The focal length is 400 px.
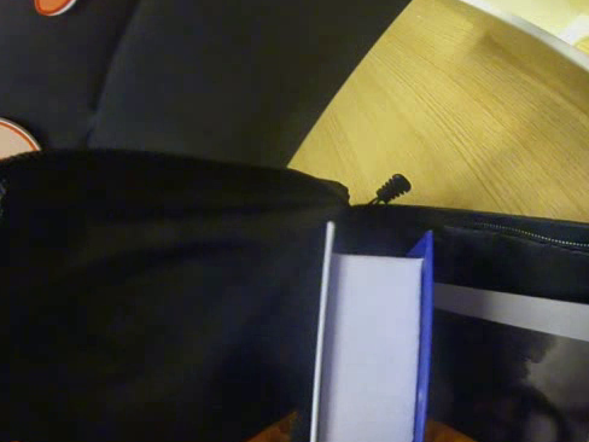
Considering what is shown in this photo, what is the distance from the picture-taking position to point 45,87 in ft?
1.23

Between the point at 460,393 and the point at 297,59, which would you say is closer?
the point at 460,393

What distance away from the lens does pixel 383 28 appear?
465mm

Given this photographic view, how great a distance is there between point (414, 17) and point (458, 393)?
477 mm

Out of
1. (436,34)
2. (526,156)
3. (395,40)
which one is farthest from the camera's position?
(395,40)

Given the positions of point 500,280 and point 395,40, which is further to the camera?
point 395,40

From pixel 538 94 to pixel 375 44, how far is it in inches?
11.67

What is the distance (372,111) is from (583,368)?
392 millimetres

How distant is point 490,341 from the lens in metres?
0.19

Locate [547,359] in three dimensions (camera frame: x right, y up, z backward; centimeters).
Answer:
(12.8, -7.7, -15.5)

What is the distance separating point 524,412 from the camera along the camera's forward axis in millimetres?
155

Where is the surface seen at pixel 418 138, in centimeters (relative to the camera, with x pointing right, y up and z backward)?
(12.0, 9.6, -36.5)

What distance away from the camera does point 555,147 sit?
0.23 m

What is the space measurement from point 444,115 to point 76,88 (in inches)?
16.47

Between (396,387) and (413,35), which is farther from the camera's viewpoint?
(413,35)

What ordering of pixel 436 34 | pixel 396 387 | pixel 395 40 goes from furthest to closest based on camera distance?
pixel 395 40, pixel 436 34, pixel 396 387

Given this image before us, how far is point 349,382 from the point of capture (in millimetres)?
104

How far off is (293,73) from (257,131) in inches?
4.36

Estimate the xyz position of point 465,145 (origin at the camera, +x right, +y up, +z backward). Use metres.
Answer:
(0.144, 0.078, -0.307)

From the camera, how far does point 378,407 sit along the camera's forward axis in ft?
0.33

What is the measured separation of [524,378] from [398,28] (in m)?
0.48

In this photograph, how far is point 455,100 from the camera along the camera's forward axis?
1.081 ft

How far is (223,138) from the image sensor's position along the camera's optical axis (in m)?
0.54
